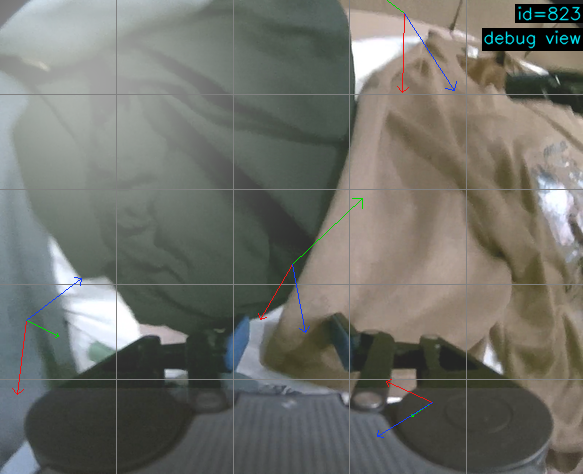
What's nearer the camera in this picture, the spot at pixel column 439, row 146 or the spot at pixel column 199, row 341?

spot at pixel column 199, row 341

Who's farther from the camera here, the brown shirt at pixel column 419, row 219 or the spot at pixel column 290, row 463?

brown shirt at pixel column 419, row 219

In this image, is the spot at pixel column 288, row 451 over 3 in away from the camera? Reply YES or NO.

NO

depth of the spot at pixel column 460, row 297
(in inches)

6.4

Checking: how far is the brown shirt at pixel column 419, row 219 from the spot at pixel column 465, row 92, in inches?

6.8

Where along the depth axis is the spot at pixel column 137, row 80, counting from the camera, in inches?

4.6

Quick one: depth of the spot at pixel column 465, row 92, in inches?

7.8

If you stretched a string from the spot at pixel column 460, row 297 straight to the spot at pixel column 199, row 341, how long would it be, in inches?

6.7

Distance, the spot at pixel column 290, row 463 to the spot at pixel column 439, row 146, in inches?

8.8

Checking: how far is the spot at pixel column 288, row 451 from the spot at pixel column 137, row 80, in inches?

7.2

